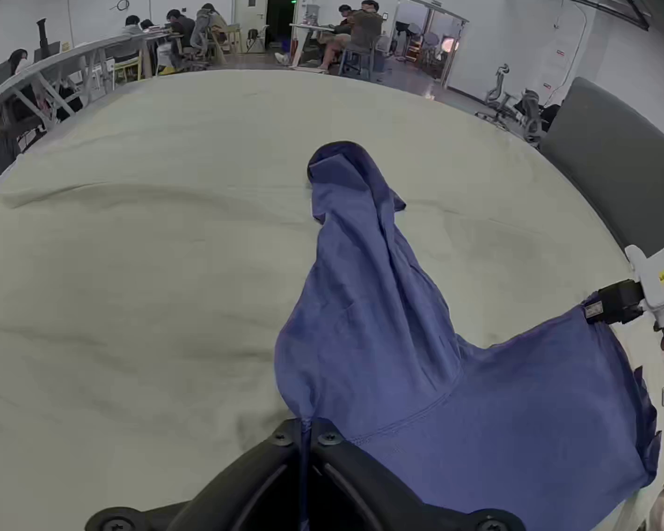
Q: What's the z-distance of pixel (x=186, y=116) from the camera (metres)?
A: 0.472m
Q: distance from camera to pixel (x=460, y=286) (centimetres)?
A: 27.5cm
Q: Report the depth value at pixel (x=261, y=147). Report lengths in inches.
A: 15.5in
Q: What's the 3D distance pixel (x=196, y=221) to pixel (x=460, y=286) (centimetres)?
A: 29.6cm
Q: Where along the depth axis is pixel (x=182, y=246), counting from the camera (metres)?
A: 0.239m
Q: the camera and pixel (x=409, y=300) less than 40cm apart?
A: yep
